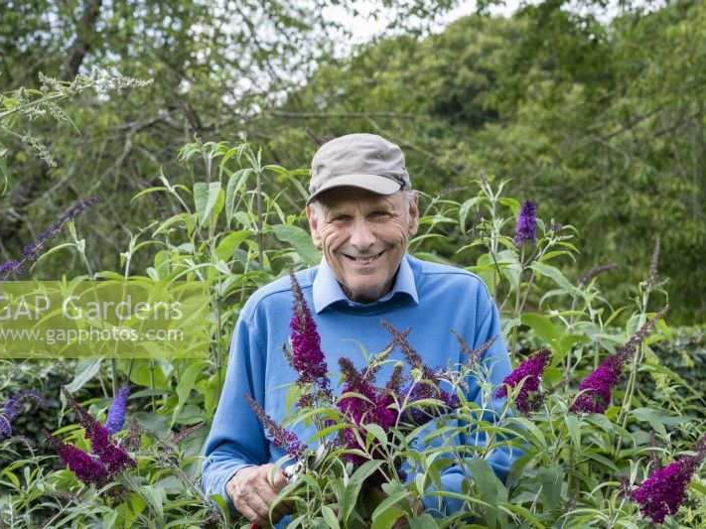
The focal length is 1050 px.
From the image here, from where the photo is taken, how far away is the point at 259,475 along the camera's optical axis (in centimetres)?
231

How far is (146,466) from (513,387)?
1088mm

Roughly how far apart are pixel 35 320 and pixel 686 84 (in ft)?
35.9

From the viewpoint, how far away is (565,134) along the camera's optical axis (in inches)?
576

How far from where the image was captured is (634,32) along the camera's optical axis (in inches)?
498

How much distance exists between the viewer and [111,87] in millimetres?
2358

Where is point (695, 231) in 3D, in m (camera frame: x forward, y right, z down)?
(13.17, 4.33, -0.41)

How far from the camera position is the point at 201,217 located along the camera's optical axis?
3228mm

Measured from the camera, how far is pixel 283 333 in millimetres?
2706

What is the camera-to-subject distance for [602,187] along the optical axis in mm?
13436

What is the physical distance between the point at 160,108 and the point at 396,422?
8.53m

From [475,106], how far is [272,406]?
2522cm

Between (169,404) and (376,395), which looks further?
(169,404)

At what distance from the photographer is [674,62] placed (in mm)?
12784

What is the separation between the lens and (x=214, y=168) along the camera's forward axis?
9.32 meters

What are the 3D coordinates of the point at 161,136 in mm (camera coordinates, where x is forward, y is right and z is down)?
(10116, -1845, -1233)

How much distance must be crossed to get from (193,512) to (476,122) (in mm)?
26212

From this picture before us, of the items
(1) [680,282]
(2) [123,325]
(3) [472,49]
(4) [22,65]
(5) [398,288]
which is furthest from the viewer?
(3) [472,49]

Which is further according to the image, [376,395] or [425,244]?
[425,244]

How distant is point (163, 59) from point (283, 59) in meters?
1.22

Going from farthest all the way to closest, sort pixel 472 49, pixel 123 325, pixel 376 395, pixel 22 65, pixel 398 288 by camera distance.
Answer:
pixel 472 49, pixel 22 65, pixel 123 325, pixel 398 288, pixel 376 395

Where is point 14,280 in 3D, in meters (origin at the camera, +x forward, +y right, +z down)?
(3.47, -1.12, 0.05)

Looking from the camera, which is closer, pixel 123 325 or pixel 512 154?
pixel 123 325
